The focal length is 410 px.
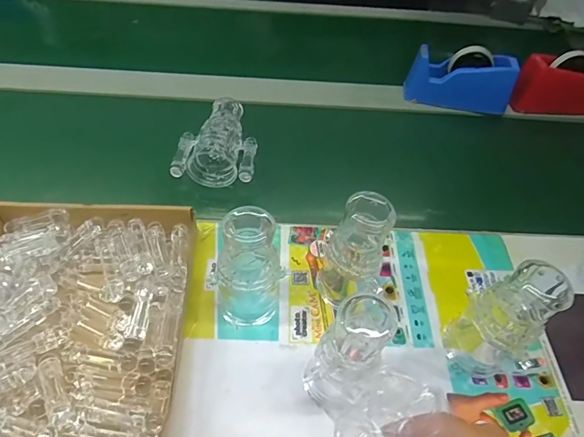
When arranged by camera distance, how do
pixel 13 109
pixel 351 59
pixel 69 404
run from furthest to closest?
1. pixel 351 59
2. pixel 13 109
3. pixel 69 404

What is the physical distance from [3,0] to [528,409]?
4.692ft

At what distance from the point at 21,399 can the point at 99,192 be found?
0.58 m

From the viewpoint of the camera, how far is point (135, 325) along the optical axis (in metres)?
0.51

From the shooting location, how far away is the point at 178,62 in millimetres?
1203

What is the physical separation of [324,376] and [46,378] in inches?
12.24

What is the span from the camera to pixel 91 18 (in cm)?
112.9

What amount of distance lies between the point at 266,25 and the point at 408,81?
1.420ft

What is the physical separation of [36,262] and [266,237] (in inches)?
12.64

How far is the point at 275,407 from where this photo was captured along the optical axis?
48.7cm

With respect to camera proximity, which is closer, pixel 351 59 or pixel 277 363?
pixel 277 363

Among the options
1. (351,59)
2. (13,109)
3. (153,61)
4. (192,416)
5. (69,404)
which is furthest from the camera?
(153,61)

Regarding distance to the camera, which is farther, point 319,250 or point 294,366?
point 319,250

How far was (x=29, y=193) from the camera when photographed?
0.90 meters

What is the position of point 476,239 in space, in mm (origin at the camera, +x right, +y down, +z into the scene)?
(285, 33, 641)

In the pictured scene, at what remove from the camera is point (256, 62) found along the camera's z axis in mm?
1143

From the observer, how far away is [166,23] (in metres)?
1.12

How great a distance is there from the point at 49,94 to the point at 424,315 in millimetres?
839

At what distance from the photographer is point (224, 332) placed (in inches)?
20.79

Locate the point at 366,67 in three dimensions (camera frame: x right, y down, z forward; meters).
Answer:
(0.184, -0.370, 1.023)

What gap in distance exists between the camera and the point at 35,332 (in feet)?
1.61

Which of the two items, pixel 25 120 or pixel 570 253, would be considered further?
pixel 25 120

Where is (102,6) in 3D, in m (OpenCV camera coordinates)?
(-0.507, -0.567, 1.110)
